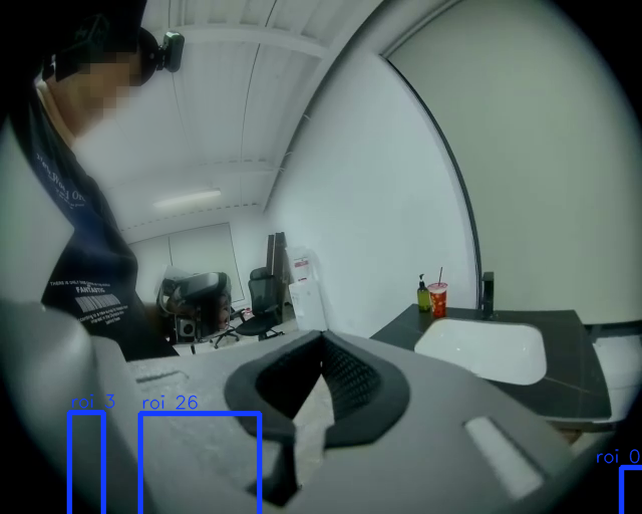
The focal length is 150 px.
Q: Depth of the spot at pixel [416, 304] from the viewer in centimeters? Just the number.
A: 70
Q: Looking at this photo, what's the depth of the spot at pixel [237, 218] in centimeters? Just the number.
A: 337
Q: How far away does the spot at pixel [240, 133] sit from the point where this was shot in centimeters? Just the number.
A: 136
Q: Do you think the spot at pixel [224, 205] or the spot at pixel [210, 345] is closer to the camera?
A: spot at pixel [210, 345]
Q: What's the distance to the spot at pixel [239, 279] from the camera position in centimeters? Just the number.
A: 340
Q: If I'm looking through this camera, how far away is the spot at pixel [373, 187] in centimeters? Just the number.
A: 89
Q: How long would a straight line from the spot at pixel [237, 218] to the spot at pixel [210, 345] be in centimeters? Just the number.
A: 283
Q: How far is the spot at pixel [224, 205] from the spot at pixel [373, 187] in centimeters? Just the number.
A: 348
